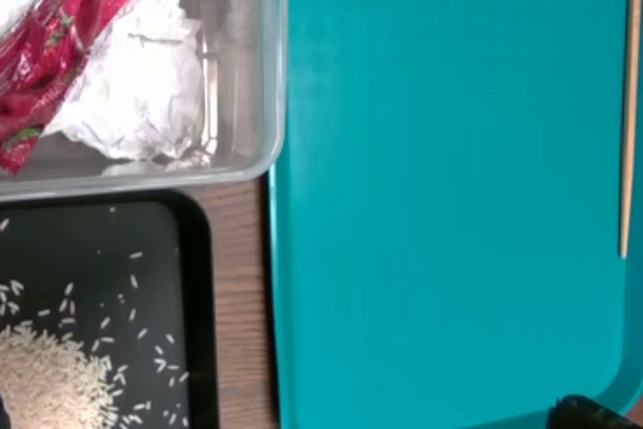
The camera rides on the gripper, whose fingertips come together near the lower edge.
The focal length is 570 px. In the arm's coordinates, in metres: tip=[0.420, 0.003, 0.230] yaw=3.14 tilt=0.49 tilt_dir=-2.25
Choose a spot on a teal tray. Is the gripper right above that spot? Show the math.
Teal tray: pixel (464, 310)
Going straight down, the gripper lands at: (144, 244)
Gap right in the image ≈ 0.216 m
Gap up in the image ≈ -0.053 m
Image right, in the arm's axes = (cos(yaw), sin(yaw)) = (cos(3.14), sin(3.14)) = (-1.000, 0.002)
Image up, in the arm's axes = (-sin(yaw), cos(yaw)) = (-0.002, -1.000)
Move = gap right × image right + gap up × image up = 0.216 × (-1.000, 0.002) + (-0.053) × (-0.002, -1.000) = (-0.216, 0.053) m
Target = tip + move = (0.420, 0.003) + (-0.216, 0.053) = (0.204, 0.056) m
Length of the move = √((-0.216)² + 0.053²) = 0.222 m
Lined up (within 0.02 m)? 0.222 ≥ 0.02, so no
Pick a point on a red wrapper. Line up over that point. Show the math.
Red wrapper: pixel (2, 99)
Going straight down, the gripper lands at: (144, 244)
Gap right in the image ≈ -0.064 m
Gap up in the image ≈ 0.071 m
Image right, in the arm's axes = (cos(yaw), sin(yaw)) = (cos(3.14), sin(3.14)) = (-1.000, 0.002)
Image up, in the arm's axes = (-sin(yaw), cos(yaw)) = (-0.002, -1.000)
Move = gap right × image right + gap up × image up = -0.064 × (-1.000, 0.002) + 0.071 × (-0.002, -1.000) = (0.064, -0.071) m
Target = tip + move = (0.420, 0.003) + (0.064, -0.071) = (0.484, -0.068) m
Length of the move = √(0.064² + (-0.071)²) = 0.096 m
Lined up before the move (within 0.02 m)? 0.096 ≥ 0.02, so no
